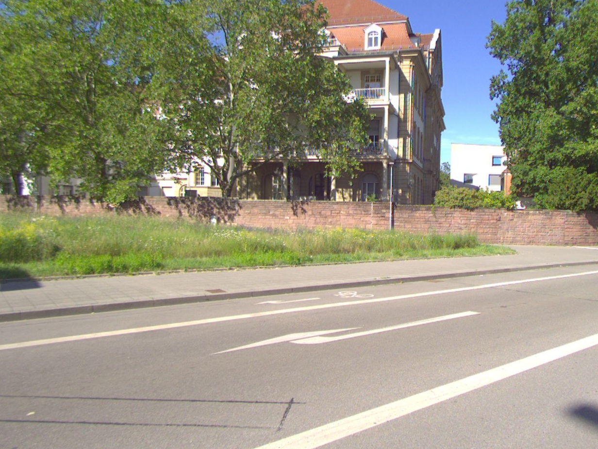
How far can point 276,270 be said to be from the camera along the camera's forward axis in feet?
42.2

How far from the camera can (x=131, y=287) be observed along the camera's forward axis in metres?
9.88

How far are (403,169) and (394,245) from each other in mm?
23560

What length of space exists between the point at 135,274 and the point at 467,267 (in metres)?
9.65

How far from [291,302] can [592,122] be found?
36.5m

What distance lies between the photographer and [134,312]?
8.24 metres

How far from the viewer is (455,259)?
16988 millimetres

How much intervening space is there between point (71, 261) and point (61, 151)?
30.1 meters

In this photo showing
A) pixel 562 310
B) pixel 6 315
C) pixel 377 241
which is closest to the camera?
pixel 6 315

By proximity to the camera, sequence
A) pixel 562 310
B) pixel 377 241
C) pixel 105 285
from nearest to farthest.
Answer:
pixel 562 310 < pixel 105 285 < pixel 377 241

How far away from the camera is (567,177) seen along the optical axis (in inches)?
1206

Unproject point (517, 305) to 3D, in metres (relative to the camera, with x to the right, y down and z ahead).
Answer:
(4.13, 1.47, 8.77)

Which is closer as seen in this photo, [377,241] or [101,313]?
[101,313]

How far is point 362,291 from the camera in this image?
10.7 meters

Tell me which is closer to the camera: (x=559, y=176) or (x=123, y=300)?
(x=123, y=300)

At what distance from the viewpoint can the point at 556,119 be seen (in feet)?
101

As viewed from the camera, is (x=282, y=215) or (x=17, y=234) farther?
(x=282, y=215)

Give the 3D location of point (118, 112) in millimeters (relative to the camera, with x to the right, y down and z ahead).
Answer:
(-10812, -6493, 30366)

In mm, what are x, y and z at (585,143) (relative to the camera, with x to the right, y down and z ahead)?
(18987, -5159, 30327)

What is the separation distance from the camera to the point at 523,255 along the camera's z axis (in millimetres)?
19650

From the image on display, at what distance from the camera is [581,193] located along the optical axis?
30032 millimetres

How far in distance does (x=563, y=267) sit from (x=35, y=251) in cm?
1656

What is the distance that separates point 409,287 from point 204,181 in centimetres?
6135
